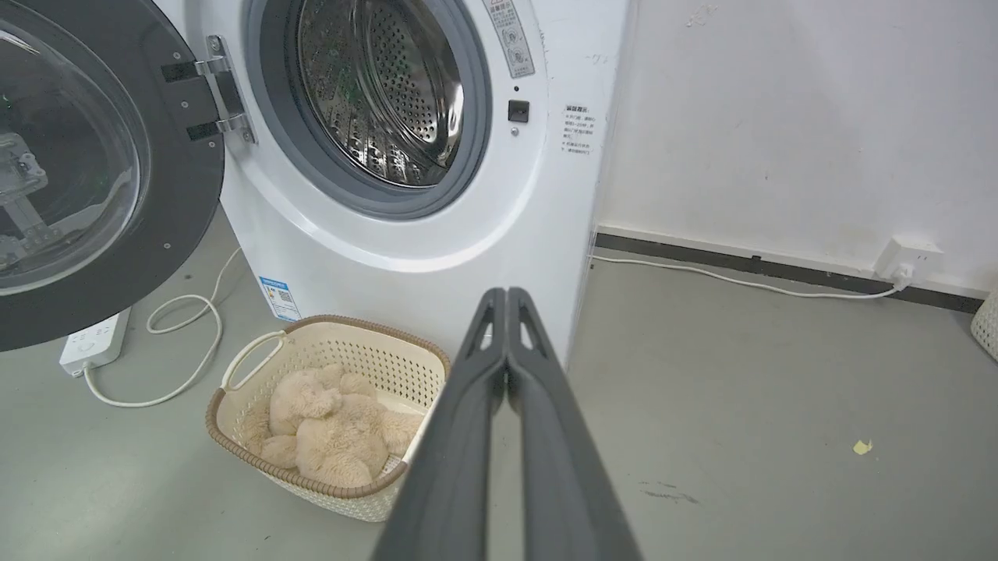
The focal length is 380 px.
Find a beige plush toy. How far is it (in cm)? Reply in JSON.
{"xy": [337, 431], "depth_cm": 51.4}
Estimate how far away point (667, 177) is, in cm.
90.6
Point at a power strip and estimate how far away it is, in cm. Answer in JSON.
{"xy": [91, 349], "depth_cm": 74.1}
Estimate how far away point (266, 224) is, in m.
0.633
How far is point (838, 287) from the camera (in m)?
0.907
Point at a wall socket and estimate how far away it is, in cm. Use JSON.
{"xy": [909, 252], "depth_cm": 79.1}
